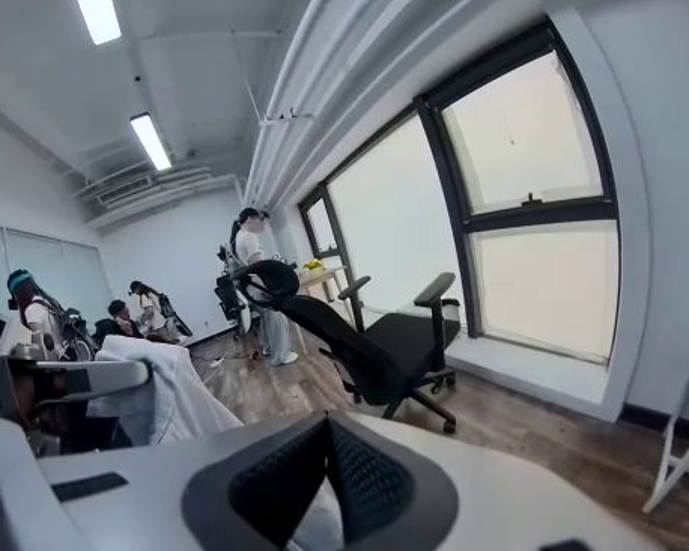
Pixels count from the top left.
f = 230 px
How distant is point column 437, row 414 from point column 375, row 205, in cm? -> That's roughly 180.5 cm.
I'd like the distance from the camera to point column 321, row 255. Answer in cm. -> That's 348.6 cm.
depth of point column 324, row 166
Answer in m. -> It's 2.224 m away.
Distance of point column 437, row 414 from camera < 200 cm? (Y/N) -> Y
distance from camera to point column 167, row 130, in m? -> That's 2.352 m.
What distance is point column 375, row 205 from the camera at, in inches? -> Estimated at 85.0 in.
